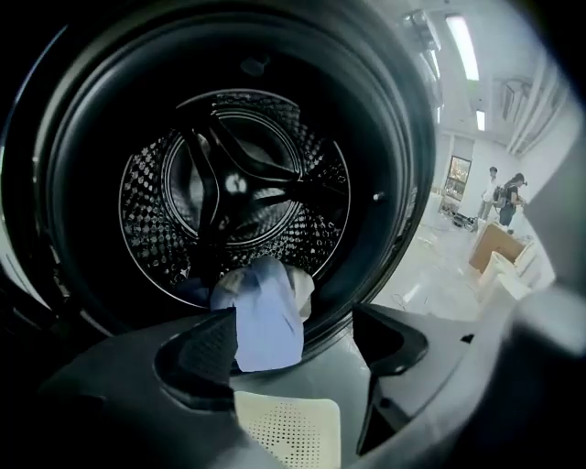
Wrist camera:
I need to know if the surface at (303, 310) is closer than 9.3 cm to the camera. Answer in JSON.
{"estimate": false}

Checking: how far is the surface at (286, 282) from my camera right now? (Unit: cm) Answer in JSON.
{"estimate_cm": 21.2}

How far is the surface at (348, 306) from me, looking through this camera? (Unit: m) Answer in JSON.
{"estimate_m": 0.253}

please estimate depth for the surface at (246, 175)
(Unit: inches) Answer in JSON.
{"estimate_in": 17.9}

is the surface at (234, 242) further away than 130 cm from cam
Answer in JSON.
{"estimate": false}

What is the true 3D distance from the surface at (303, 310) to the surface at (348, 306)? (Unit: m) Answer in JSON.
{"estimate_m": 0.098}

